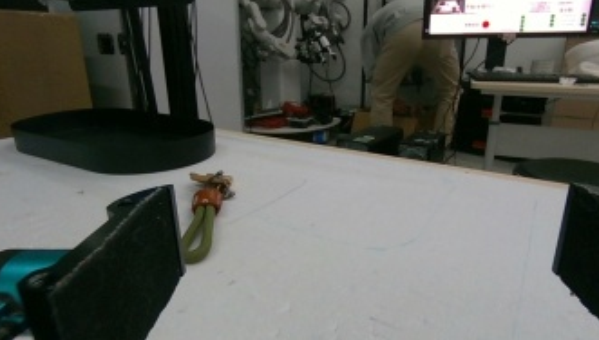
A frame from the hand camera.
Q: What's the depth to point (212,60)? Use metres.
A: Roughly 2.531 m from the viewpoint.
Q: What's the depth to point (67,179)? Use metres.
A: Roughly 0.410 m from the viewpoint.
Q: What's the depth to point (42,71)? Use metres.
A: Roughly 1.822 m from the viewpoint.
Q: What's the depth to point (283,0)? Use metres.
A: Roughly 3.059 m from the viewpoint.
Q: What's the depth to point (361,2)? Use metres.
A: Roughly 3.275 m from the viewpoint.
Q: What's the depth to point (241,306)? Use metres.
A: Roughly 0.208 m from the viewpoint.
